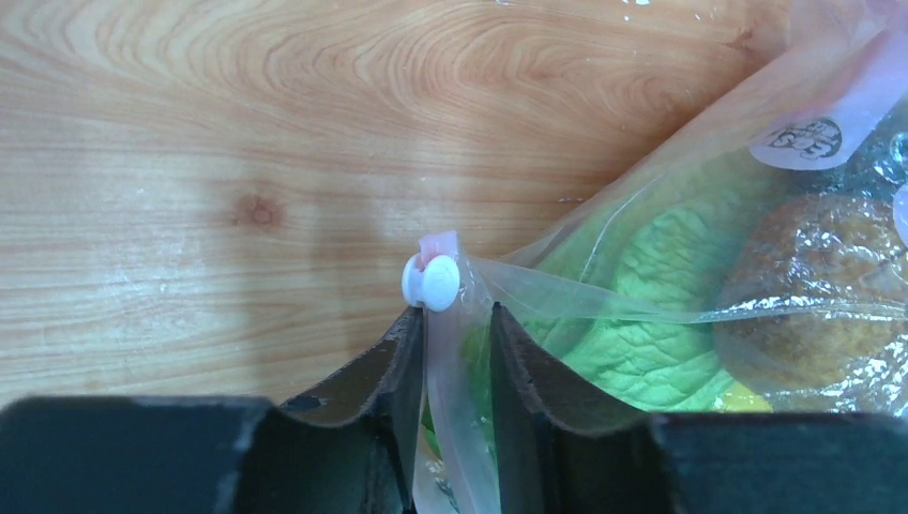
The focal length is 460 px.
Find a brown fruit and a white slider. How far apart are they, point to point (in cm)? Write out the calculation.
Brown fruit: pixel (821, 359), depth ≈ 11.3 cm
White slider: pixel (429, 286), depth ≈ 13.2 cm
Difference in the image plane ≈ 10.0 cm
Depth difference = 13.2 - 11.3 = 1.9 cm
Distance = sqrt(difference in the image plane^2 + depth difference^2) = sqrt(10.0^2 + 1.9^2) = 10.2 cm
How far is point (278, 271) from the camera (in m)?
0.16
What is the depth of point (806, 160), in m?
0.13
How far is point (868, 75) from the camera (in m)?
0.13
